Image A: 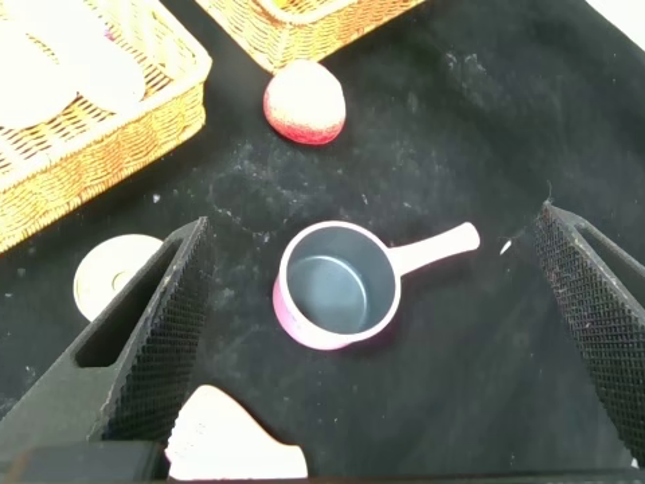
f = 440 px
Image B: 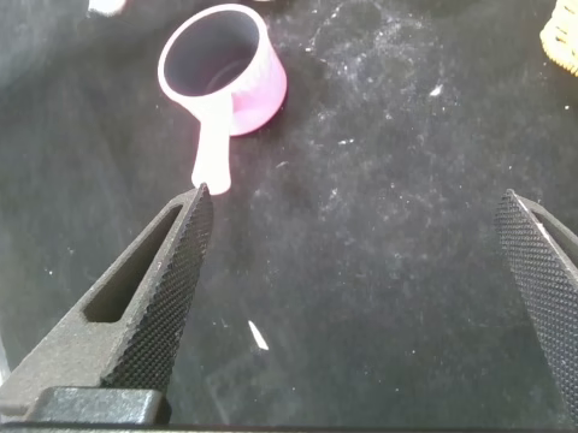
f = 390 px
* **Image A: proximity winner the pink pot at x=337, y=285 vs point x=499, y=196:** pink pot at x=337, y=285
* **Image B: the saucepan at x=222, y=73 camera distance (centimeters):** 35.9
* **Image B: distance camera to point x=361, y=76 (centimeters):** 30.1
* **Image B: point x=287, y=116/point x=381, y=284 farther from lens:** point x=287, y=116
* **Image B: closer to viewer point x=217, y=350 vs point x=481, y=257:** point x=481, y=257
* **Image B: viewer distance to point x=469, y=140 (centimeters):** 25.1
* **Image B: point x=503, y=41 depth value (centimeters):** 26.7
